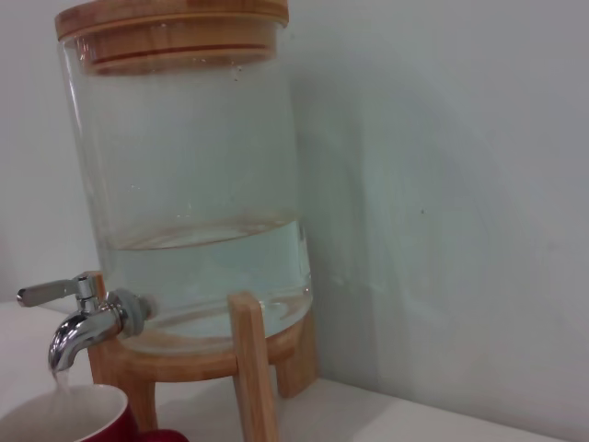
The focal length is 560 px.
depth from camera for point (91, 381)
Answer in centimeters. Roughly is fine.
58

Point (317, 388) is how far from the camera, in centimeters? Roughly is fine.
52

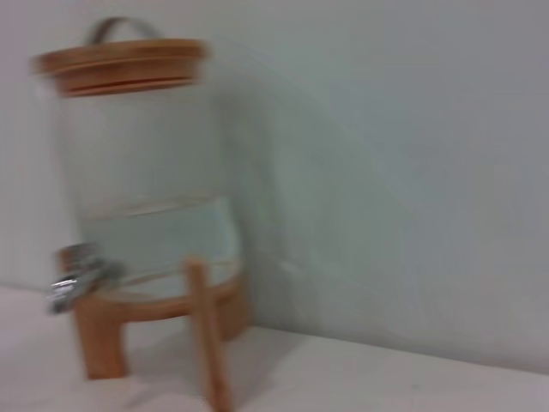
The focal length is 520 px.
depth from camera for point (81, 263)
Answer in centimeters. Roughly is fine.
45

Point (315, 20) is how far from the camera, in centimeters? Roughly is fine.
52

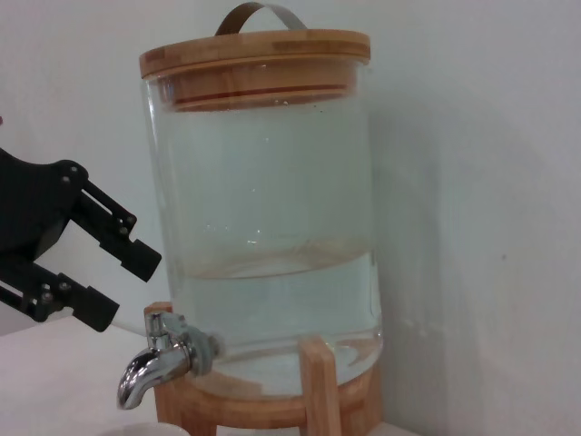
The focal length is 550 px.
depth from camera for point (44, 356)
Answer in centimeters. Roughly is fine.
74

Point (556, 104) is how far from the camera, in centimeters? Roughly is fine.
36

